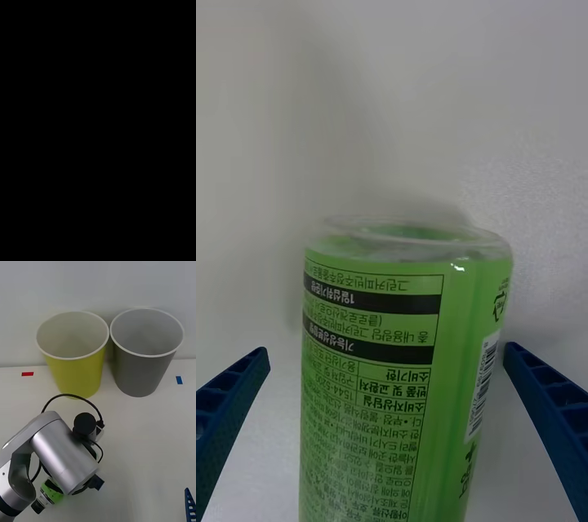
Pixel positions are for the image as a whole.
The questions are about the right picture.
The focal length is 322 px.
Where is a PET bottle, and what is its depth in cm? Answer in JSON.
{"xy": [403, 383], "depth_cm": 7.8}
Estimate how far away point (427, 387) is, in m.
0.079
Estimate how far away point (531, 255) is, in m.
0.121
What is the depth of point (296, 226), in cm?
13.4
